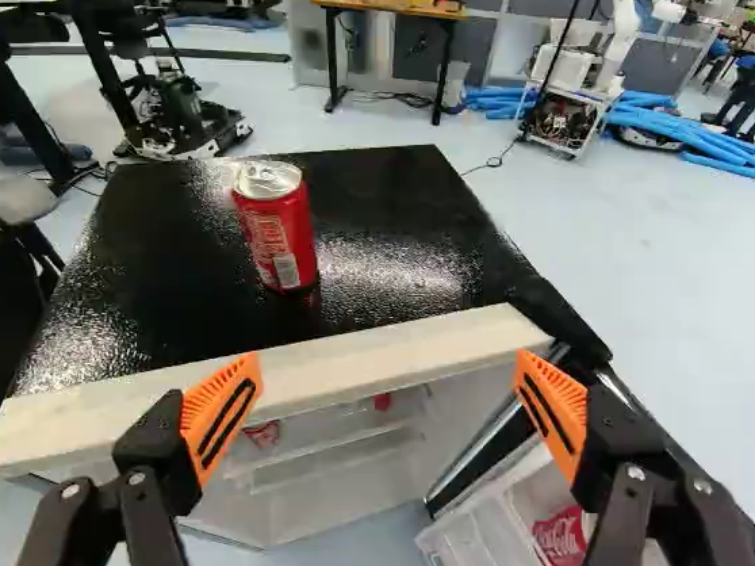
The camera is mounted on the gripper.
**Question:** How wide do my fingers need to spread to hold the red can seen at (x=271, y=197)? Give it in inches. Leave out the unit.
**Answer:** 2.1

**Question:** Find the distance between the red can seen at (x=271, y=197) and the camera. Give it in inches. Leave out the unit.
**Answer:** 9.6

